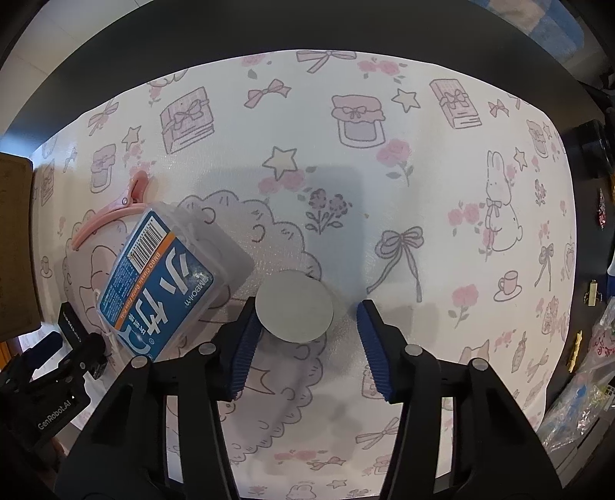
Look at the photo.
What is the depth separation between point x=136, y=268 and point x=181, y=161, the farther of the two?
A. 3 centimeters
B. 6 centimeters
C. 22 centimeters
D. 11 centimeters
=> A
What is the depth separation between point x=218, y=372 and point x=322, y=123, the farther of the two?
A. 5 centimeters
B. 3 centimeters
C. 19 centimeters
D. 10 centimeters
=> A
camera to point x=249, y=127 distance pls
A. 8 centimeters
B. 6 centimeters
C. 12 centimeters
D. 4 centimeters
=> C
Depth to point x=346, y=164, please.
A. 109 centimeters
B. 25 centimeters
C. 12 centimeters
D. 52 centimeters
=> C
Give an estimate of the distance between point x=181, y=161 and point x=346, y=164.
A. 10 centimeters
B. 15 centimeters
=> A
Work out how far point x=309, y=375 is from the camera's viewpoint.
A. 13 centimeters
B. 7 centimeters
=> A
